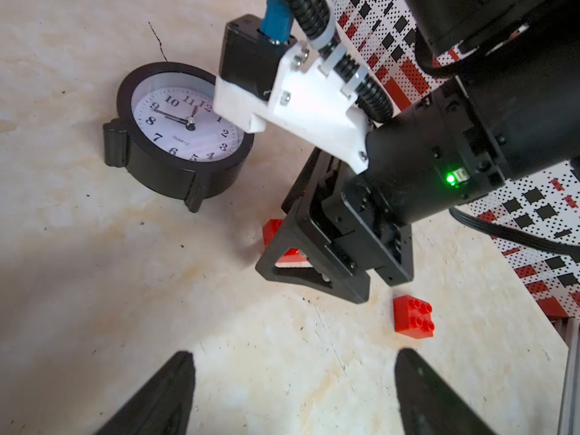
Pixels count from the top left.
(1) Can you tell how far the small red brick at (412, 317) is from the camera? A rough figure will do.
Solution: ~273 mm
(2) Depth to the surface at (517, 432), please. A rough figure will do.
Solution: ~304 mm
(3) Which is the closer of the two, the surface at (383, 238) or the surface at (257, 306)?
Solution: The surface at (383, 238)
(4) How much distance separates the camera from the surface at (242, 252)? A rough figure will do.
Solution: ~239 mm
(5) Estimate the camera's range to the surface at (518, 5). A rough figure will do.
Solution: ~97 mm
(6) What's the spatial distance between the surface at (376, 26) and the small red brick at (412, 317)? A rough figure will do.
Solution: ~525 mm
(7) distance camera the surface at (21, 230)
A rough figure will do.
Solution: ~175 mm
(8) How far is the surface at (376, 26) from where the picture was taken? A rough figure will do.
Solution: ~543 mm
